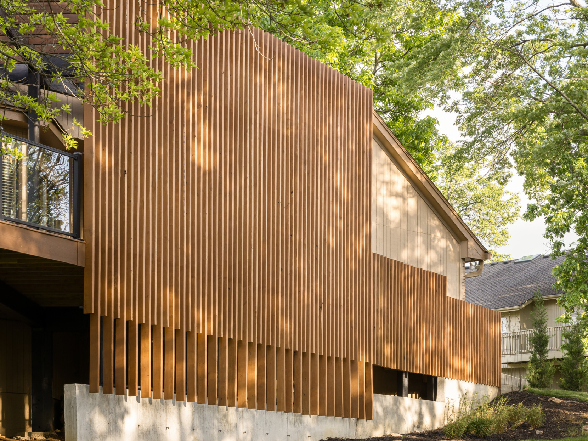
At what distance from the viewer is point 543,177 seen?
20793 mm

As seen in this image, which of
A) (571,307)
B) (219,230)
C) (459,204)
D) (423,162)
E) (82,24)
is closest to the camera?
(82,24)

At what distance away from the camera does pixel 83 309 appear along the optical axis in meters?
9.85

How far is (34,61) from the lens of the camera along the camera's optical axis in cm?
901

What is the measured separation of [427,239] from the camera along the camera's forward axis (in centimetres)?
1869

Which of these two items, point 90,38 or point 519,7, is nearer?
point 90,38

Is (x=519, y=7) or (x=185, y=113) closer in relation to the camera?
(x=185, y=113)

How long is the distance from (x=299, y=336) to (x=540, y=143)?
27.5ft

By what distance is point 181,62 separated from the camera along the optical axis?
11.0m

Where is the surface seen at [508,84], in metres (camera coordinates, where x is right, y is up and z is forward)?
(4.82, 3.06, 18.16)

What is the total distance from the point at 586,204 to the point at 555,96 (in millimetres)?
8736

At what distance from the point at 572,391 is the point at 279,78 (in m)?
12.8

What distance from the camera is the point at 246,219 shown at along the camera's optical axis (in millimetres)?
12786

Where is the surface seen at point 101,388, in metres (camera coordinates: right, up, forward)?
(-2.39, -2.08, 10.06)

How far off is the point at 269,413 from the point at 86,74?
628 cm

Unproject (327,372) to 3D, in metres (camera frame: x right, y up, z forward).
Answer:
(0.59, -2.66, 14.23)

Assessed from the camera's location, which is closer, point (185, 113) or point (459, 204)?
point (185, 113)

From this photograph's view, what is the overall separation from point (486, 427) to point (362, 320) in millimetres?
2901

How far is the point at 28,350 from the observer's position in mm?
15214

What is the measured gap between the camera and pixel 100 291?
10.1 meters

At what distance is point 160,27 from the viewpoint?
10.7m

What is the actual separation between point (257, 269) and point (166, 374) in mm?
2544

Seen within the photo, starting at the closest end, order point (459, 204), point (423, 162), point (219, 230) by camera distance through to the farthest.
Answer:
point (219, 230) < point (423, 162) < point (459, 204)
